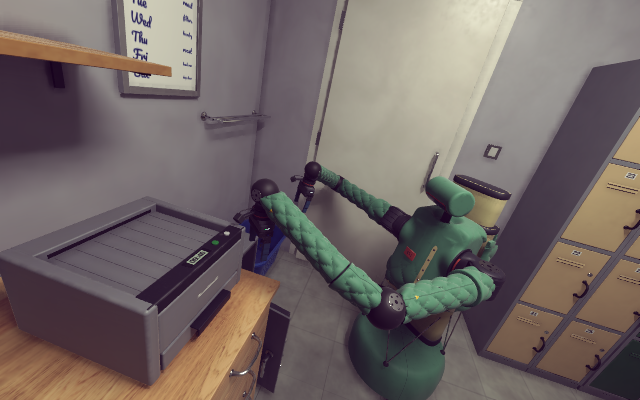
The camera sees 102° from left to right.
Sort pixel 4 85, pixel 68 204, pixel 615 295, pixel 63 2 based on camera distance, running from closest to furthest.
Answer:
pixel 4 85, pixel 63 2, pixel 68 204, pixel 615 295

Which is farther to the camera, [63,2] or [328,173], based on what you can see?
[328,173]

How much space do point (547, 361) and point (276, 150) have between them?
2280 mm

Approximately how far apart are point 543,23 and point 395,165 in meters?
1.086

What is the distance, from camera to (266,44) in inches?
70.92

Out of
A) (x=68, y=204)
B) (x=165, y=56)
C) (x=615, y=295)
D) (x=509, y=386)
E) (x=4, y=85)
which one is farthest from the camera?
(x=509, y=386)

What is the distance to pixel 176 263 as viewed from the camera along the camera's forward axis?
2.095 ft

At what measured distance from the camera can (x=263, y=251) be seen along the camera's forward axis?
0.833m

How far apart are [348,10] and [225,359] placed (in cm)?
184.8

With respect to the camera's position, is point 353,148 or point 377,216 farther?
point 353,148

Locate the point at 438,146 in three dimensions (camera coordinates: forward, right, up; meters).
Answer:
(1.713, 0.781, 0.352)

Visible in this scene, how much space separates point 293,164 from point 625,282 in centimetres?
206.0

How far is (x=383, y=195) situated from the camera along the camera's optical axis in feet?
6.264

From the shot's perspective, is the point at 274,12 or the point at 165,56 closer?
the point at 165,56

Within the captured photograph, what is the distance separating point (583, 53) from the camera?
1.437 meters

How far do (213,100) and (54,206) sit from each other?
2.840ft

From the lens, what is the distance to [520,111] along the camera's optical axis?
1593 mm

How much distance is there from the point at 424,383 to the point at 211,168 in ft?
5.375

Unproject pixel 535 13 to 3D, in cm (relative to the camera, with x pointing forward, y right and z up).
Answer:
(142.8, 118.4, 102.4)

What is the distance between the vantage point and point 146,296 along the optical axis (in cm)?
50.0

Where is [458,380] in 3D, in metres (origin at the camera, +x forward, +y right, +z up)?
(1.532, 0.816, -1.063)

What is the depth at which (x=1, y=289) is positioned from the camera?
2.250 ft

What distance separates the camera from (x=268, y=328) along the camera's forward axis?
1115 millimetres
